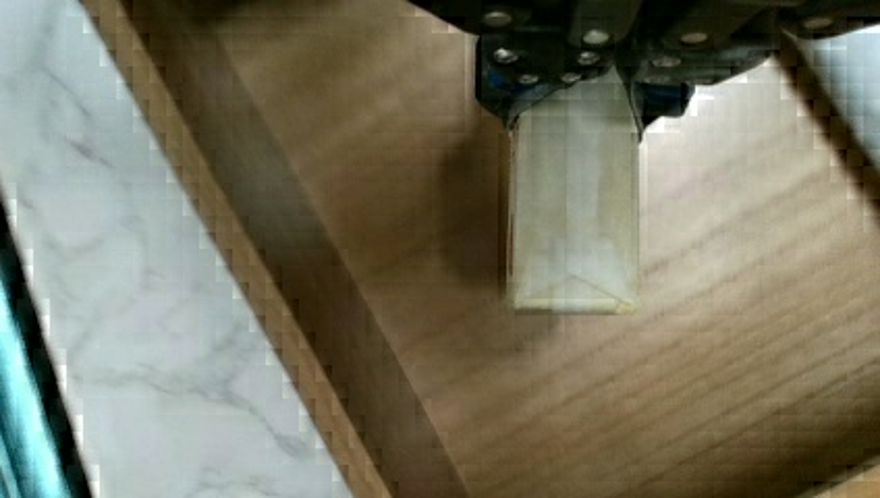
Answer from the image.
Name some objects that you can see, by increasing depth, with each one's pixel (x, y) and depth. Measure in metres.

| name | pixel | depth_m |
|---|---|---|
| brown wooden tray | [341, 156] | 0.234 |
| shiny teal object | [38, 455] | 0.278 |

